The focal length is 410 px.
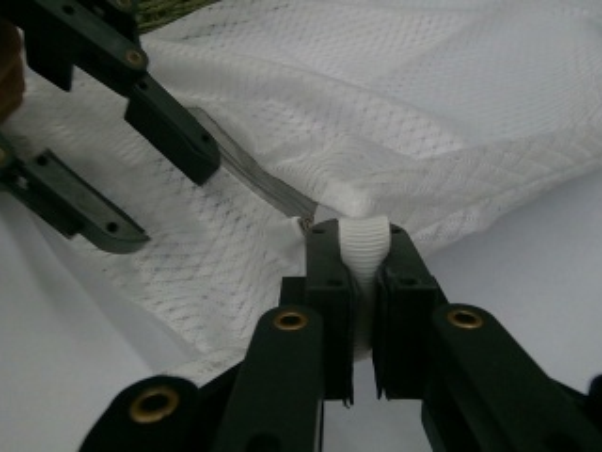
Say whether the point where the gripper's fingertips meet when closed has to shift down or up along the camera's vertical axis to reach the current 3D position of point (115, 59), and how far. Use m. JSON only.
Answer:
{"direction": "up", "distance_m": 0.066}

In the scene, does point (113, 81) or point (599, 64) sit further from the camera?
point (599, 64)

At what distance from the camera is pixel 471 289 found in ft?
0.538

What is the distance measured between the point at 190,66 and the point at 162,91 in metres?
0.090

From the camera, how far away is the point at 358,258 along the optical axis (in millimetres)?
88

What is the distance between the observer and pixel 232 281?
0.166 m

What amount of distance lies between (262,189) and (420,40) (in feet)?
0.563

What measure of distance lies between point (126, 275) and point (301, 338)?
0.128m

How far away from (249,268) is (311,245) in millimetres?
79

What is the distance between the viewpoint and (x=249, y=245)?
174 millimetres

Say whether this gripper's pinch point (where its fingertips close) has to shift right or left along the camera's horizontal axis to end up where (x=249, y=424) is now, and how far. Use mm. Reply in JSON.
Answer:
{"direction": "left", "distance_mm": 20}

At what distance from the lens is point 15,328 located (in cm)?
16.1

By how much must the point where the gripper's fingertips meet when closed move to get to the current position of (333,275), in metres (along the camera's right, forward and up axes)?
(-0.007, -0.031, -0.003)

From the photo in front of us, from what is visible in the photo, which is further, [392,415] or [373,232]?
[392,415]

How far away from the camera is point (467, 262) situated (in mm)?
172

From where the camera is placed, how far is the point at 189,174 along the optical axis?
170 mm

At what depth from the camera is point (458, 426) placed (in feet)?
0.202

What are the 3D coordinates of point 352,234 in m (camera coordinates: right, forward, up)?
(0.011, 0.090, -0.002)

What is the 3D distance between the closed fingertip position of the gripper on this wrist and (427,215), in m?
0.061

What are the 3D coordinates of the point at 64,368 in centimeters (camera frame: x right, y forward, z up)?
(-8.5, 15.0, -5.1)

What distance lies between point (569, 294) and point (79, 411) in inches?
7.40

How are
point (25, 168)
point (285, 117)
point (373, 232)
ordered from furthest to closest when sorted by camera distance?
point (285, 117) > point (25, 168) > point (373, 232)

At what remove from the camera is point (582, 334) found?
15.1 centimetres

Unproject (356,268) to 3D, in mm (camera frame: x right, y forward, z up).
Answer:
(12, 88, -9)

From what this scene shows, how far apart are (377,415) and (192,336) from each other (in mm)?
69

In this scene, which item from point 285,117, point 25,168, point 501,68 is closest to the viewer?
point 25,168

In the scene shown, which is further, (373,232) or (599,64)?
(599,64)
